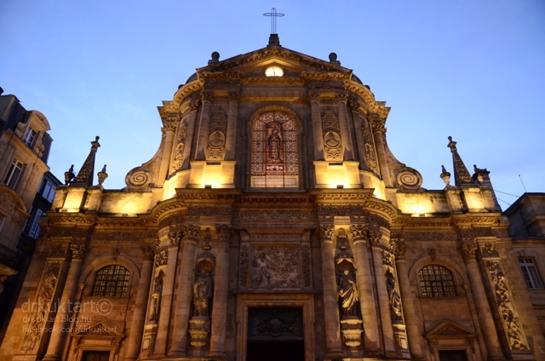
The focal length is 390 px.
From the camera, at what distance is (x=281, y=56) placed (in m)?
25.0

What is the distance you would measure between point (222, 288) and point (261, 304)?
1.93m

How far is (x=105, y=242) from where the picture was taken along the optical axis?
21.4 metres

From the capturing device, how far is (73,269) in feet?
66.5

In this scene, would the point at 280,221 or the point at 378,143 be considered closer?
the point at 280,221

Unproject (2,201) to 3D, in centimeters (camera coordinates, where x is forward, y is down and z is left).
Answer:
(2083, 111, 1432)

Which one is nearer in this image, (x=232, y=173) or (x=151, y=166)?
(x=232, y=173)

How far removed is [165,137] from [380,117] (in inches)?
560

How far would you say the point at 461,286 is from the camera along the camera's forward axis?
20312mm

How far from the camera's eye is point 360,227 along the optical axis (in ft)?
61.1

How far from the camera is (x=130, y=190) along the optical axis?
2306 cm

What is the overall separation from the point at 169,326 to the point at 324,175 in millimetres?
10322

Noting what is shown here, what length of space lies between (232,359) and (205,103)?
1380cm

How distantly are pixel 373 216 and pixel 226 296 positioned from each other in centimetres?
815

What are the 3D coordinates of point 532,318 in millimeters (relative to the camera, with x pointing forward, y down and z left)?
(19438, 6863, -12902)

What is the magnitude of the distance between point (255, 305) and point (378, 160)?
39.2 ft

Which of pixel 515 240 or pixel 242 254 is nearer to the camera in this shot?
pixel 242 254

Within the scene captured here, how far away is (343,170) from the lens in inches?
811

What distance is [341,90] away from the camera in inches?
922

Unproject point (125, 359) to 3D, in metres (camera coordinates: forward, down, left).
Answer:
(18.09, 8.28, 6.78)

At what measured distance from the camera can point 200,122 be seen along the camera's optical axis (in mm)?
22297
